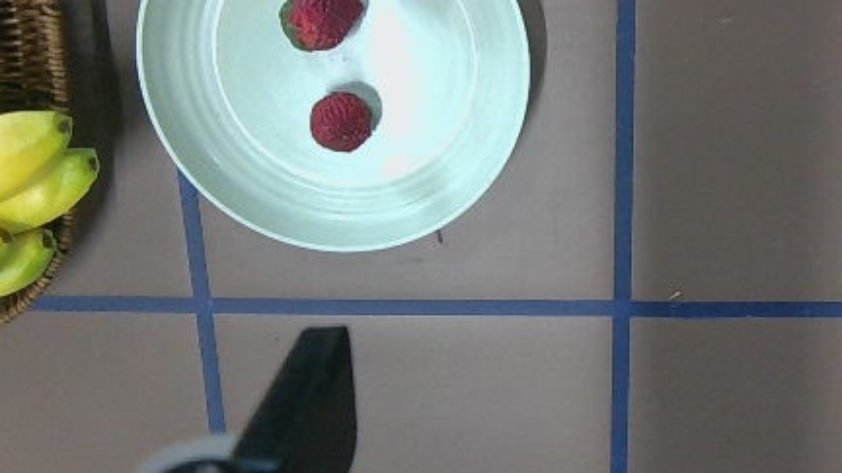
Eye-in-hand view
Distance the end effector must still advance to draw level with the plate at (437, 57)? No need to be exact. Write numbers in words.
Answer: thirty-one centimetres
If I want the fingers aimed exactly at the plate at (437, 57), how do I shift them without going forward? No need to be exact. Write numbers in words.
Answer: eight centimetres to the left and one centimetre up
